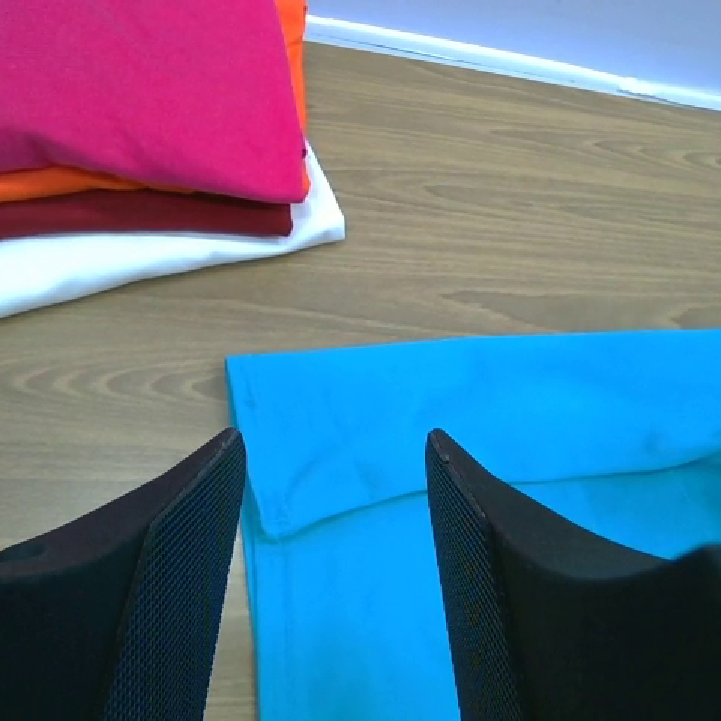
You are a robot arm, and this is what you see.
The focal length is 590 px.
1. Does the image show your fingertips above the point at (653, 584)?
yes
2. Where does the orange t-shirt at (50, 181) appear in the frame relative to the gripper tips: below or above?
above
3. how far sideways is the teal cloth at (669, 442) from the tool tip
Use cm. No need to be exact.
right: 22 centimeters
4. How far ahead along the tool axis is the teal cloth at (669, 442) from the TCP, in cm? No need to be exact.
14 centimeters
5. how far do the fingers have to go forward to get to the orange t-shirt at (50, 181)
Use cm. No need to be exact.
20 centimeters
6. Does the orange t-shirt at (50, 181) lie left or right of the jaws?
left
